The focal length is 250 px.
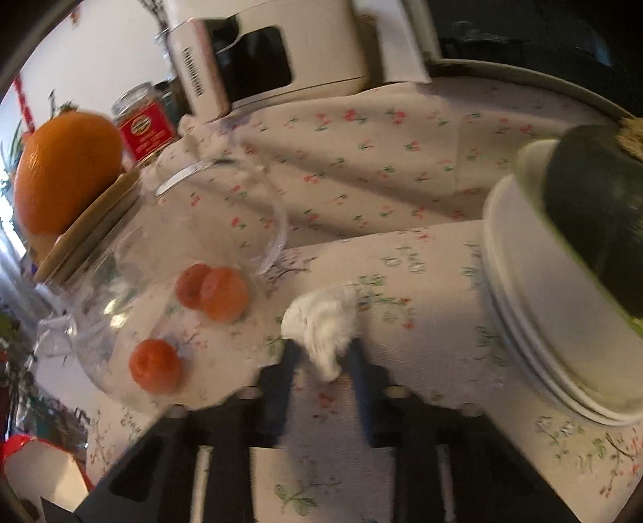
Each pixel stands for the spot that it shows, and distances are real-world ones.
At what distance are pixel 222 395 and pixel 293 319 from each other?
0.204ft

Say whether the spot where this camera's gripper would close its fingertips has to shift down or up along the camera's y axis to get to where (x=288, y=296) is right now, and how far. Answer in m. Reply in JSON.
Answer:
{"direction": "up", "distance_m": 0.027}

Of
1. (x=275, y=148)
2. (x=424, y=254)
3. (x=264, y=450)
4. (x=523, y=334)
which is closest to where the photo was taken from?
(x=523, y=334)

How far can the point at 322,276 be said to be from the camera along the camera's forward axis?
16.2 cm

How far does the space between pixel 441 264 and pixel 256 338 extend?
122 mm

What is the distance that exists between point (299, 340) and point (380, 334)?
0.042m

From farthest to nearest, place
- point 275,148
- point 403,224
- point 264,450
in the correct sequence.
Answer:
1. point 403,224
2. point 275,148
3. point 264,450

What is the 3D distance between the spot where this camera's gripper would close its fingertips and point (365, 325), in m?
0.026

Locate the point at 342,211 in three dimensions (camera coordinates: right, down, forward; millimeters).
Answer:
(19, -67, 226)

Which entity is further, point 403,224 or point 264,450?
point 403,224

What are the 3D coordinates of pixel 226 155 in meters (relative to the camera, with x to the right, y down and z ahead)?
(-0.093, -0.122, 0.202)

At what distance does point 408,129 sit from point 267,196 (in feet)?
0.433

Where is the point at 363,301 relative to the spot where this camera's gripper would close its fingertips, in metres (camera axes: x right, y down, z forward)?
(0.022, -0.026, 0.012)

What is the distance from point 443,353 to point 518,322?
0.041 metres

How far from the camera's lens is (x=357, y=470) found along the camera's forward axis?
0.270 ft

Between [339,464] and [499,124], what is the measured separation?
247 mm

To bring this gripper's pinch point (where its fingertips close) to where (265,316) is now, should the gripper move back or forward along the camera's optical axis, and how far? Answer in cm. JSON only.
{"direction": "forward", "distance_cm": 2.3}

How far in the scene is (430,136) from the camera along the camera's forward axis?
0.522ft

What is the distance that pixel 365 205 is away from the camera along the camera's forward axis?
8.76 inches

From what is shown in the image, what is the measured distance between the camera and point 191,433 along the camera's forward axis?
60 mm

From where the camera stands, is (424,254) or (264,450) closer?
(264,450)

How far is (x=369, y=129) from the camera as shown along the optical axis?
0.170 metres

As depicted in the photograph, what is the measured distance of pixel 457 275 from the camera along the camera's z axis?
0.132m

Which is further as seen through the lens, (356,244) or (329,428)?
(356,244)

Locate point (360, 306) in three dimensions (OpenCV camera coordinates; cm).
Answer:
(2.1, 1.3, 13.9)

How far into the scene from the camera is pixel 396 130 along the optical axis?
0.164 metres

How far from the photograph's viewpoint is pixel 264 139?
0.191 meters
